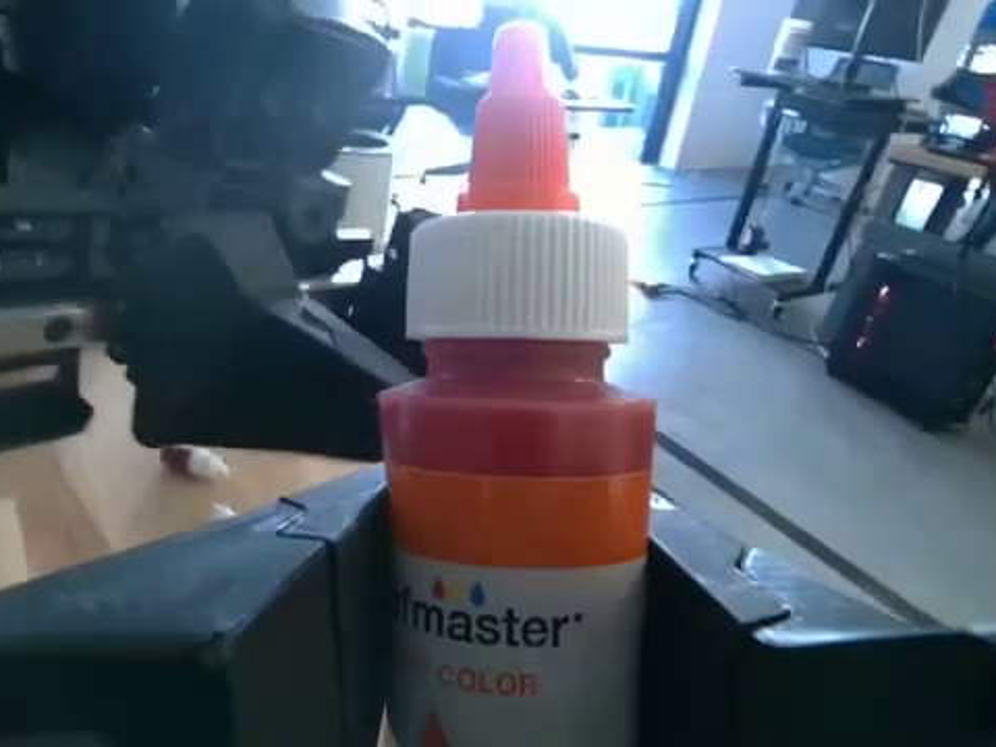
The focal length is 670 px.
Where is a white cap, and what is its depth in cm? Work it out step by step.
Location: (515, 270)
Edge pixels: (409, 275), (627, 277)
Span in pixels = √((627 - 409)² + (277 - 275)²) = 218 px
True span ≈ 2.6 cm
Depth = focal length × true span / span in pixels = 670 × 2.6 / 218 = 8.0 cm
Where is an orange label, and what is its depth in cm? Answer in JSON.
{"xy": [501, 521], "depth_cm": 7.0}
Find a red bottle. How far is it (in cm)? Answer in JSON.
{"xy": [519, 443], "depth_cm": 6.9}
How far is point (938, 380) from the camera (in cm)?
231.8
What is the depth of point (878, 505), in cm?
194.5
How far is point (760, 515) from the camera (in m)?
1.852
